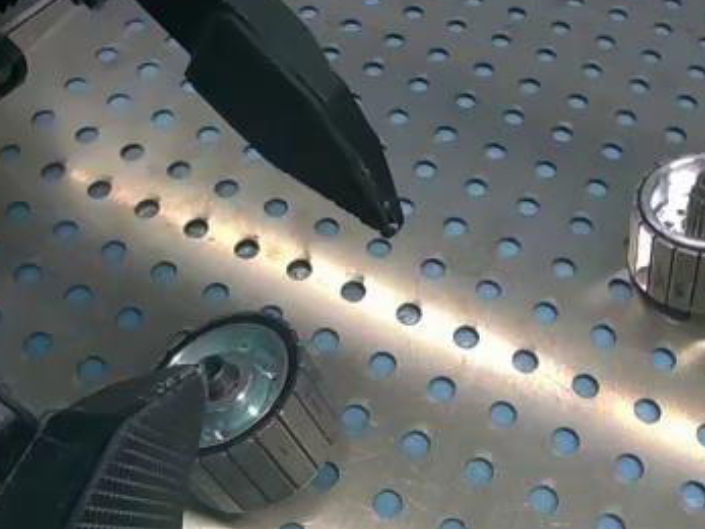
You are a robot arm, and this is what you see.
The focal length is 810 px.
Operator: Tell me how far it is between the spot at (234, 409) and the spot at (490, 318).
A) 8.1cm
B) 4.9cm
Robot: A) 8.1cm
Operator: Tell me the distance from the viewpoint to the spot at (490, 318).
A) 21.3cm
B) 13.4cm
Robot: A) 21.3cm
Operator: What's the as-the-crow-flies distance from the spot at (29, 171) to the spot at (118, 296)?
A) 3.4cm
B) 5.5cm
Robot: B) 5.5cm
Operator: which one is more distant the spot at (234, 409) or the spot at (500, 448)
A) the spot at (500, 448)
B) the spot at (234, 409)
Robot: A) the spot at (500, 448)
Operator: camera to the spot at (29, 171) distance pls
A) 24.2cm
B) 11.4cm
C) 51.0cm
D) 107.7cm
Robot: A) 24.2cm
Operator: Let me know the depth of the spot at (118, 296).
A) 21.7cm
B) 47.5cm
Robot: A) 21.7cm
